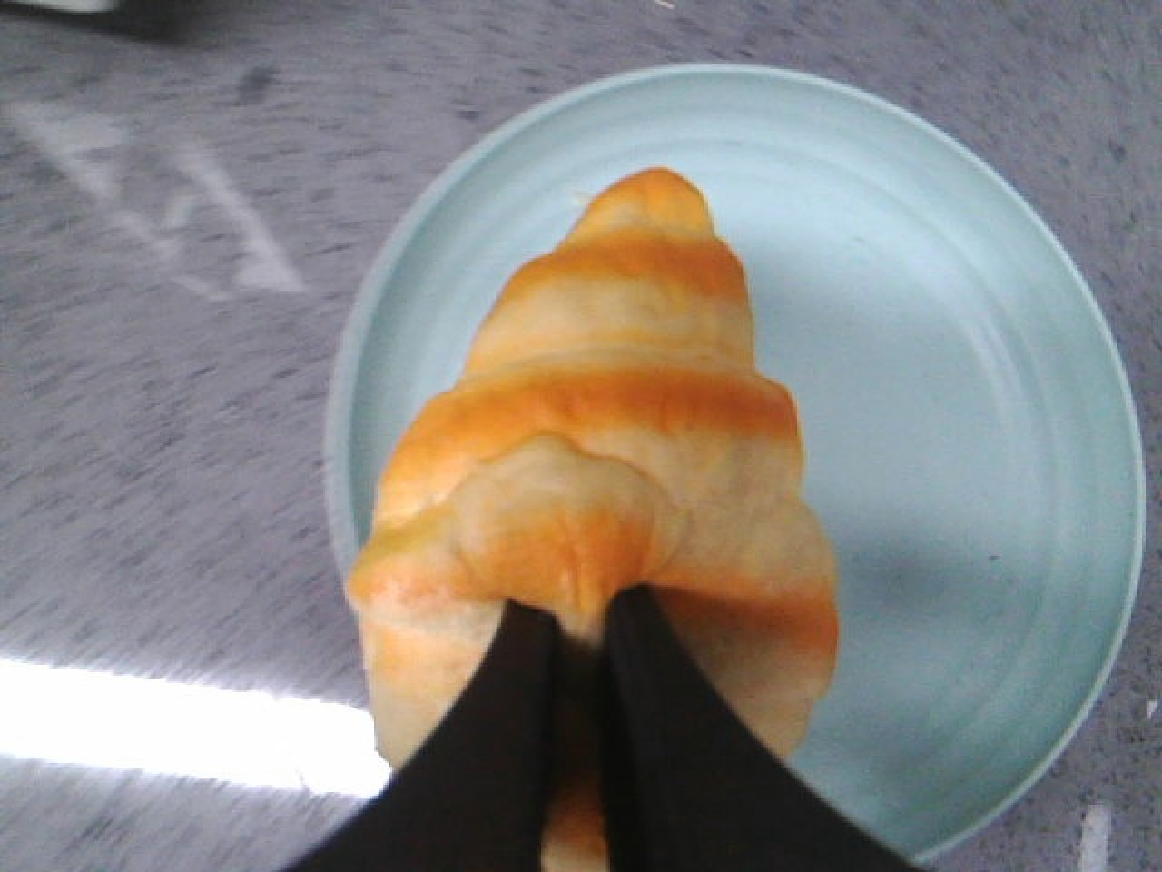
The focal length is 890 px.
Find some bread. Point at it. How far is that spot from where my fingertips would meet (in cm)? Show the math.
Where the fingertips would meet: at (593, 658), depth ≈ 11.7 cm
Bread: at (600, 438), depth ≈ 12.2 cm
Forward = object depth − fingertip depth = 12.2 − 11.7 = 0.5 cm
Right of the fingertips ≈ 0.1 cm
Down from the fingertips ≈ -2.9 cm
Straight-line distance = √(forward² + right² + down²) = √(0.5² + 0.1² + (-2.9)²) = 2.9 cm
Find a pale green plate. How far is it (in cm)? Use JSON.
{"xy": [943, 364], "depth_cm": 24.9}
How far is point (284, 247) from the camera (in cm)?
23.5
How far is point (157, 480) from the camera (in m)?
0.222
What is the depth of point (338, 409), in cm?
20.4
